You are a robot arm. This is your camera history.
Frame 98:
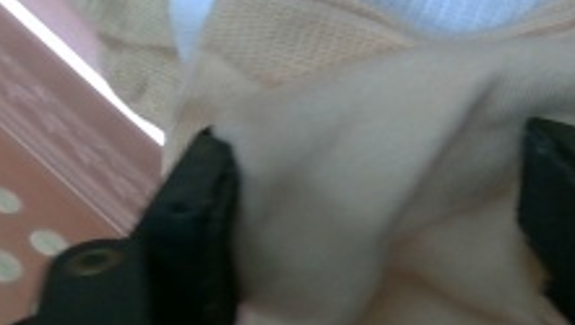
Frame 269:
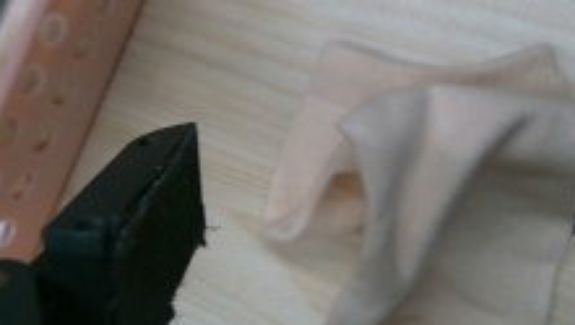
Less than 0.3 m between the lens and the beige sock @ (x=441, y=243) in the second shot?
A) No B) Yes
B

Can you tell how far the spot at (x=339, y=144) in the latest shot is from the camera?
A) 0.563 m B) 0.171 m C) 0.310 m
B

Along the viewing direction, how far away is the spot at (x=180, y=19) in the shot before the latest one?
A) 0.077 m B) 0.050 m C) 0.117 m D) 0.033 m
C

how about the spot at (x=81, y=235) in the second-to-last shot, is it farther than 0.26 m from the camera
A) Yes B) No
B

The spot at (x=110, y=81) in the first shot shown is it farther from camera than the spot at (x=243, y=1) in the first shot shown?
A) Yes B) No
A

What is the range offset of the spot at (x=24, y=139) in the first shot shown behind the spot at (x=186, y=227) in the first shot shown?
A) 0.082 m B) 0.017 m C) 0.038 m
A

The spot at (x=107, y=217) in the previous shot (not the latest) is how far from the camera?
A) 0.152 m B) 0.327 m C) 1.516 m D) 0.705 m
A

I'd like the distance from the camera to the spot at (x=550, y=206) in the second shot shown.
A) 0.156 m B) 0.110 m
A

